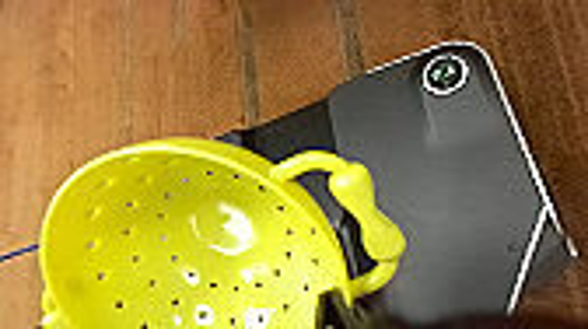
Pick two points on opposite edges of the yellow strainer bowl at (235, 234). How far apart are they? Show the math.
Real size ~ 15.7 cm
Endpoints: (43, 234), (400, 234)
Size in pixels = 400 - 43 = 357 px
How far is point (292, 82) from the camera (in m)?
0.88
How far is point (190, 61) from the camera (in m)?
1.08
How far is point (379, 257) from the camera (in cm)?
14.8
